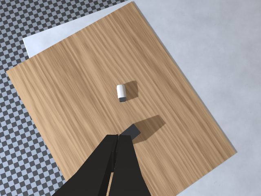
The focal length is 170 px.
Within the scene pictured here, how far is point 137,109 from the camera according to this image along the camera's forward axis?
1.556 feet

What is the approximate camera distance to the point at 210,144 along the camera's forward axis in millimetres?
465

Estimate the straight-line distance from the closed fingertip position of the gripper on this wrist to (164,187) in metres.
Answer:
0.380

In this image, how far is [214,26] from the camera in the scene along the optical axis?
518mm

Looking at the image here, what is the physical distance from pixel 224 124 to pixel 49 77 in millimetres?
499

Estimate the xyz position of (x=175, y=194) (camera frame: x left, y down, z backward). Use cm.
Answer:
(-11.5, 24.7, -44.5)

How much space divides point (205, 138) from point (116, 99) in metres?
0.262

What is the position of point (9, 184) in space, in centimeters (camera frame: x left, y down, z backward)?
(91.5, 65.3, -131.4)

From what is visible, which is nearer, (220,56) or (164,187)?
(164,187)

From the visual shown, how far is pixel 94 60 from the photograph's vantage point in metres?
0.492

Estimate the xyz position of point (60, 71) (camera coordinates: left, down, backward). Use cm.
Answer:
(19.6, -7.4, -48.4)

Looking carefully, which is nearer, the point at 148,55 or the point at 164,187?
the point at 164,187

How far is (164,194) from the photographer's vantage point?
444mm

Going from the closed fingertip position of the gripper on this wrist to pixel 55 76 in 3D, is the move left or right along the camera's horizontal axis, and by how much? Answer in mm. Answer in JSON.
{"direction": "left", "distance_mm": 201}

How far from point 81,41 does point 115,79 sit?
0.481ft

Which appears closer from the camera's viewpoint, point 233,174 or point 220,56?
point 233,174

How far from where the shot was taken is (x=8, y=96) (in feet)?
4.627

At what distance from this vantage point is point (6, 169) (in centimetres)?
132.9

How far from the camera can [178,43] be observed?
0.508 metres

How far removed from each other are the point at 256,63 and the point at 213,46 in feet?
0.437

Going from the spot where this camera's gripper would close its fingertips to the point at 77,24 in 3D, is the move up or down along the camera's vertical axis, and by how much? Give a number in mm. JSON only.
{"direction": "up", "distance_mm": 250}

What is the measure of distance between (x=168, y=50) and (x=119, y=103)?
8.19 inches

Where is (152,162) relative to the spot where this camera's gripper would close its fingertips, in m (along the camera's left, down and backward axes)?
(-0.065, 0.132, -0.320)

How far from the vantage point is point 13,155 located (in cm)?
134.5

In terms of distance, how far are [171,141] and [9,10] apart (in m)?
1.800
